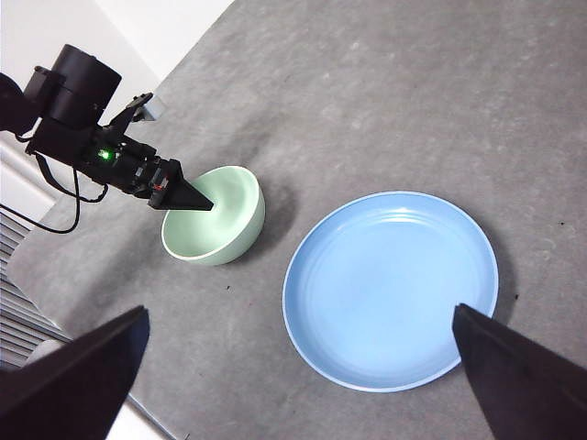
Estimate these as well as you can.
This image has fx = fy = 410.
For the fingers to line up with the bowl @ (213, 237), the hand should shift eleven centimetres to the left.
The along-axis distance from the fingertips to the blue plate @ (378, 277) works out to twenty-five centimetres.
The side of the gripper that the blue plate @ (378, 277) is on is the right.
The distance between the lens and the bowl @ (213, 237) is fifty-four centimetres.
